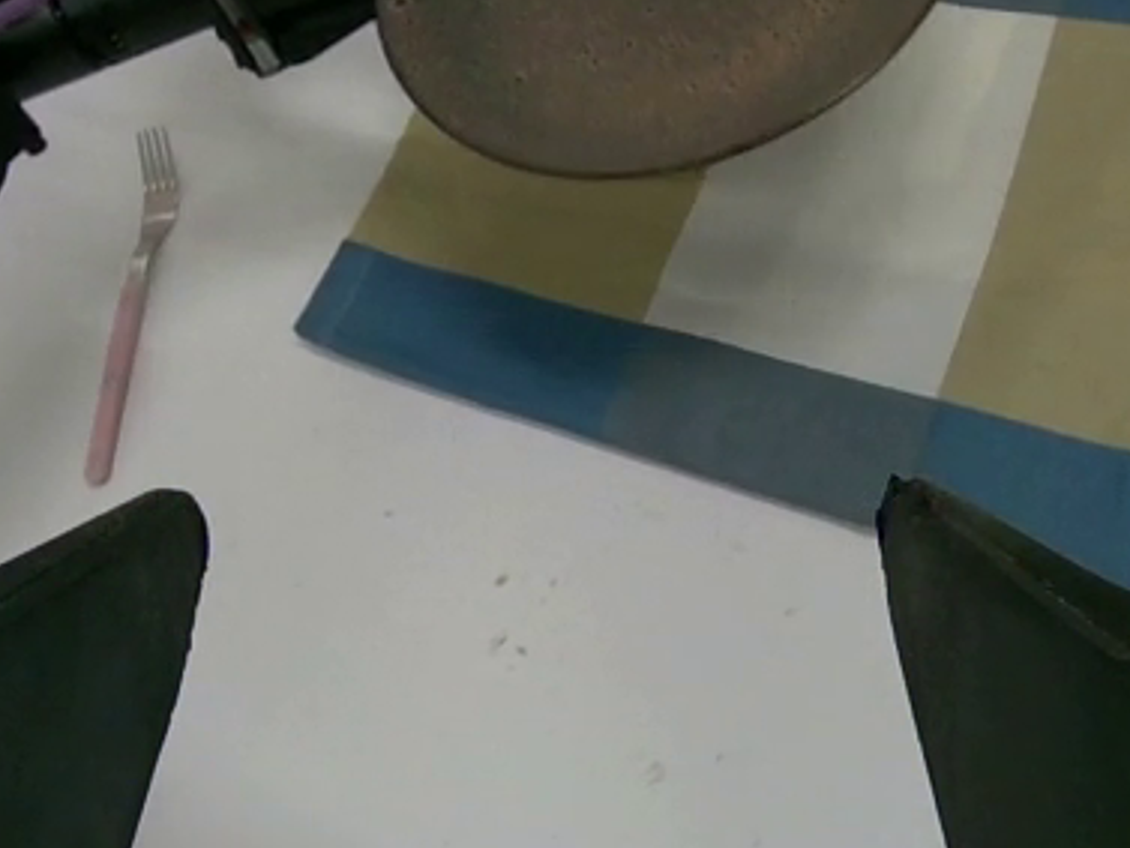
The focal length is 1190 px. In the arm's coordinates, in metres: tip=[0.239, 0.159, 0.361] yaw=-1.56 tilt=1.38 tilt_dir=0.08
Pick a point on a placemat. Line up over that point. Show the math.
Placemat: pixel (1077, 274)
Going straight down, the gripper lands at: (900, 822)
Gap right in the image ~ 0.100 m
Gap up in the image ~ 0.203 m
Image right, in the arm's axes = (cos(yaw), sin(yaw)) = (cos(-1.56), sin(-1.56)) = (0.011, -1.000)
Image up, in the arm's axes = (-sin(yaw), cos(yaw)) = (1.000, 0.011)
Move = gap right * image right + gap up * image up = 0.100 * (0.011, -1.000) + 0.203 * (1.000, 0.011) = (0.204, -0.098) m
Goal = tip + move = (0.239, 0.159) + (0.204, -0.098) = (0.443, 0.061) m
Length of the move = sqrt(0.204**2 + (-0.098)**2) = 0.226 m
Lined up before moving (within 0.02 m)? 0.226 >= 0.02, so no
